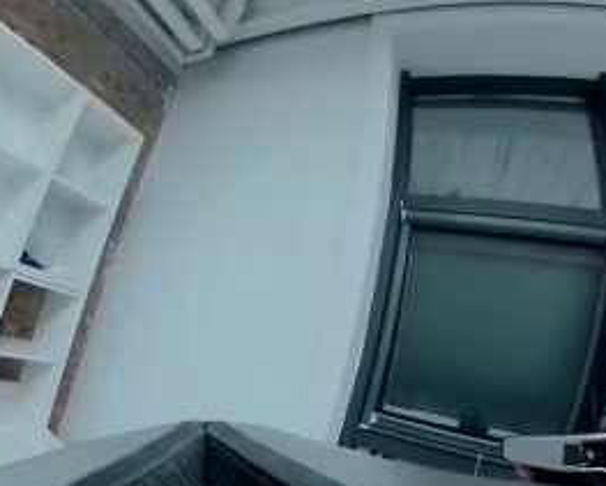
Please report the distance between the lens and pixel [222, 143]. Report lengths in meters. Round it.
1.5

What's the camera's distance to pixel [422, 325]? Report lengths in meters. Round it.
1.3

How far from the camera would you say pixel [203, 116] is? Report lengths in meters. Round it.
1.6

Along the viewing direction, how far away is pixel [372, 70]? Report lengths in meters. Round it.
1.4

